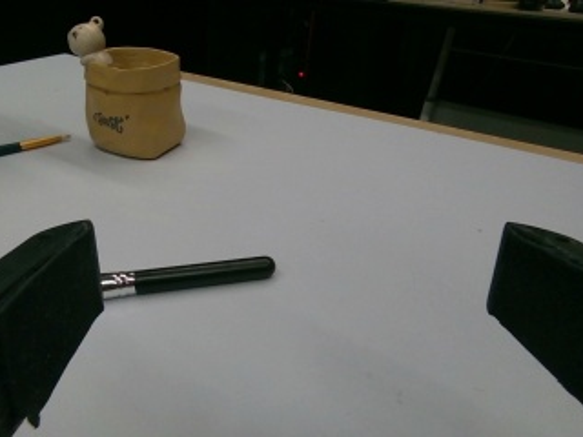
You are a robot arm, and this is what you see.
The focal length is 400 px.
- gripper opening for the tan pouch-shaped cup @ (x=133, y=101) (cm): 7.7
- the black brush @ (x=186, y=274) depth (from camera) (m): 0.206
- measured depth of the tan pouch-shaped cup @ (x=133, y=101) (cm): 31.0
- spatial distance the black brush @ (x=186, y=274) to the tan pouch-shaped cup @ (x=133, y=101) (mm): 170
